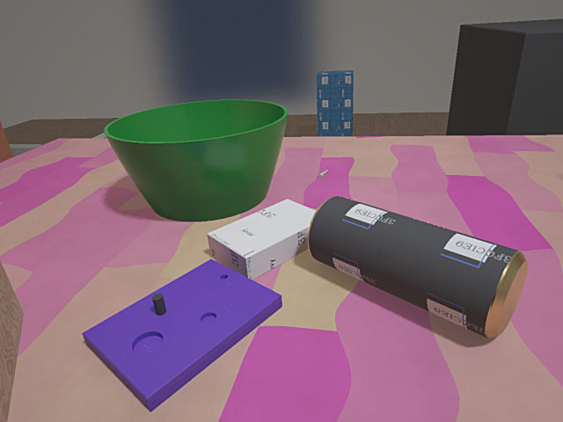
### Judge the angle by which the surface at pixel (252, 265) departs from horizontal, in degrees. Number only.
90

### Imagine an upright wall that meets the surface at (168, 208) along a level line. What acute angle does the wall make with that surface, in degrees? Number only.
20

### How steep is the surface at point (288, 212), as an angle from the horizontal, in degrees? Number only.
0

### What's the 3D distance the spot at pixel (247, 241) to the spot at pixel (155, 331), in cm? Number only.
9.7

